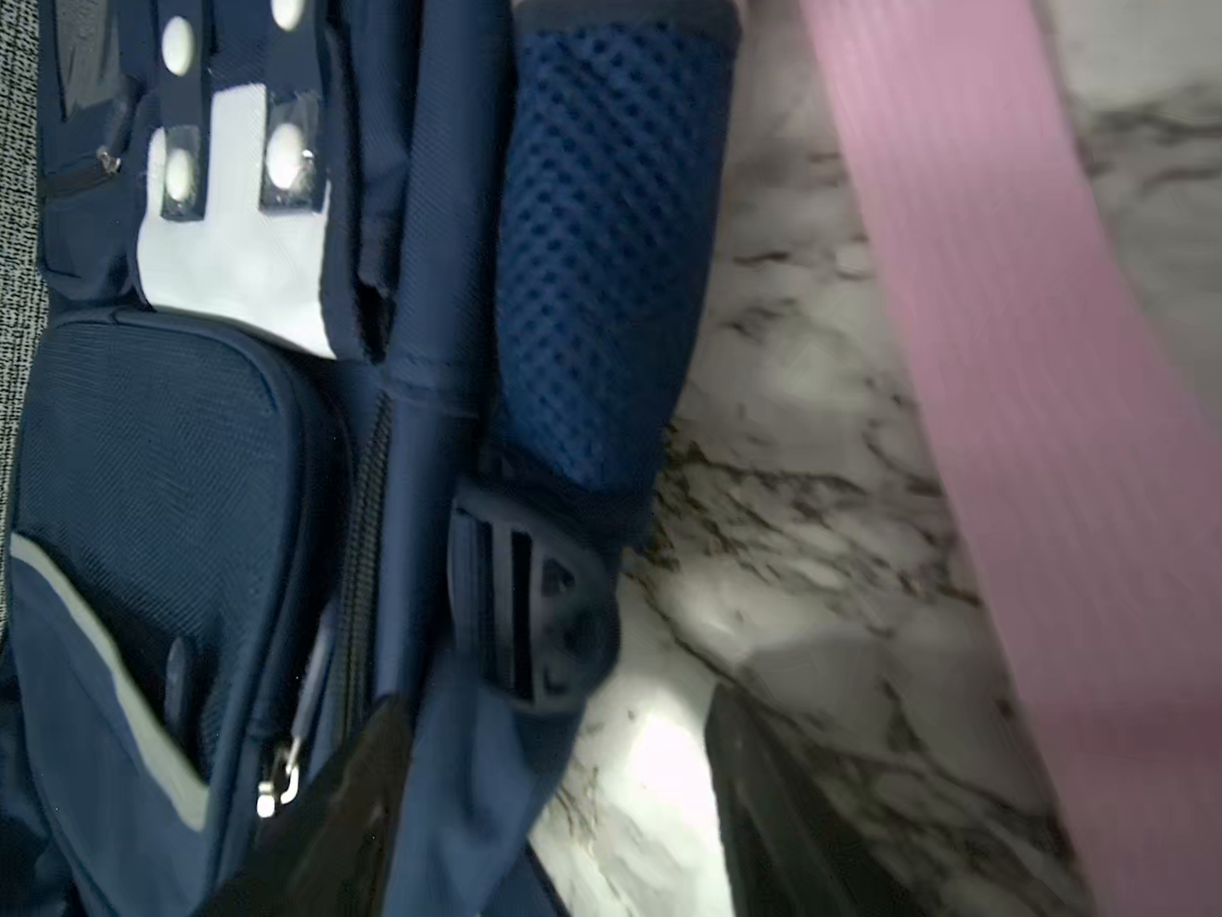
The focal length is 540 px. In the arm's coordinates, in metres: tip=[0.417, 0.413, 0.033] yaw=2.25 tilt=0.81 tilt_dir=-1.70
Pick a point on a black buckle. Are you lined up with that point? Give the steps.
Black buckle: pixel (535, 611)
Spot straight below the gripper: (622, 703)
Offset right in the image: about 0.004 m
Offset up in the image: about 0.022 m
Image right, in the arm's axes = (cos(yaw), sin(yaw)) = (cos(2.25), sin(2.25)) = (-0.628, 0.778)
Image up, in the arm's axes = (-sin(yaw), cos(yaw)) = (-0.778, -0.628)
Move = offset right * image right + offset up * image up = 0.004 * (-0.628, 0.778) + 0.022 * (-0.778, -0.628) = (-0.020, -0.011) m
Goal = tip + move = (0.417, 0.413) + (-0.020, -0.011) = (0.397, 0.402) m
Distance to move = sqrt((-0.020)^2 + (-0.011)^2) = 0.023 m
Lined up (within 0.02 m)? 0.023 >= 0.02, so no
